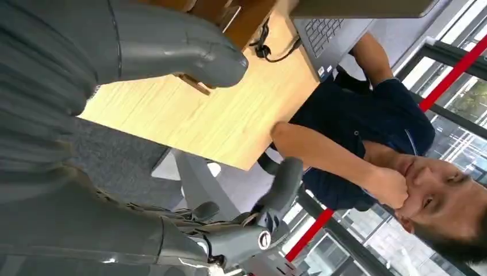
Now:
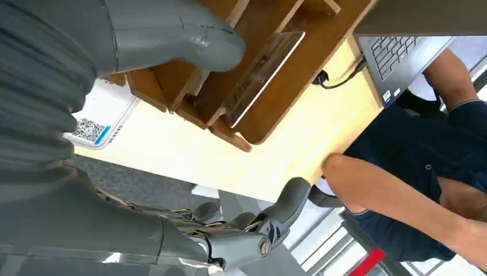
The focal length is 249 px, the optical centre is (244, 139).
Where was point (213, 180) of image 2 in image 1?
[178, 144]
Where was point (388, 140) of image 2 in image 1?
[326, 111]
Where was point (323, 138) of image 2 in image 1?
[270, 107]
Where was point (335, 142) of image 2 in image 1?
[280, 113]
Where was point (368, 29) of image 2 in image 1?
[301, 12]
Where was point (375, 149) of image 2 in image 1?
[316, 119]
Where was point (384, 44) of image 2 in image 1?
[315, 26]
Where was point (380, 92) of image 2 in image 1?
[315, 67]
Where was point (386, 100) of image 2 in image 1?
[321, 75]
